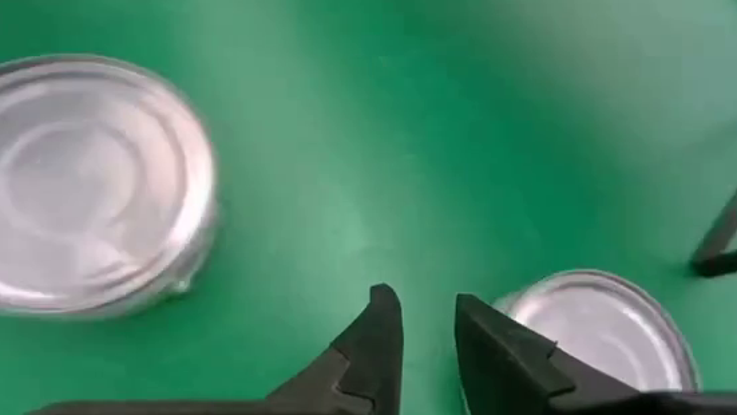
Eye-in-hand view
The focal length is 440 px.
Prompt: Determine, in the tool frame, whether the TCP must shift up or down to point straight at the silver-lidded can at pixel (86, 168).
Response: In the end effector's frame, pointing straight at the silver-lidded can at pixel (86, 168) requires the gripper to move up.

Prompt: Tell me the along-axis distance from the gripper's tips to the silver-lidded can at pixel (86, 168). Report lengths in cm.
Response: Estimated 4.1 cm.

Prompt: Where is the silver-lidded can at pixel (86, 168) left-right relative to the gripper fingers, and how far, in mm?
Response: 107 mm left to line up with the silver-lidded can at pixel (86, 168).

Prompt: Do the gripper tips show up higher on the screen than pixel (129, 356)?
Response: Yes.

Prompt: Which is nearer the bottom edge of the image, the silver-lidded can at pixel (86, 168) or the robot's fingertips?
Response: The robot's fingertips are nearer the bottom of the image than the silver-lidded can at pixel (86, 168).

